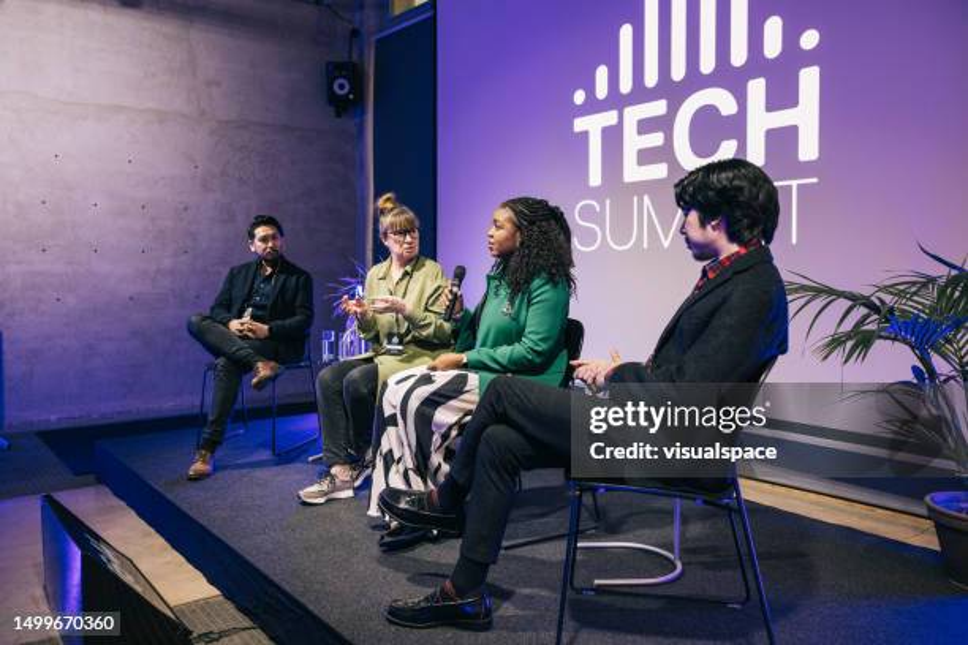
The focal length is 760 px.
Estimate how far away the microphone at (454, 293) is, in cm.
296.3
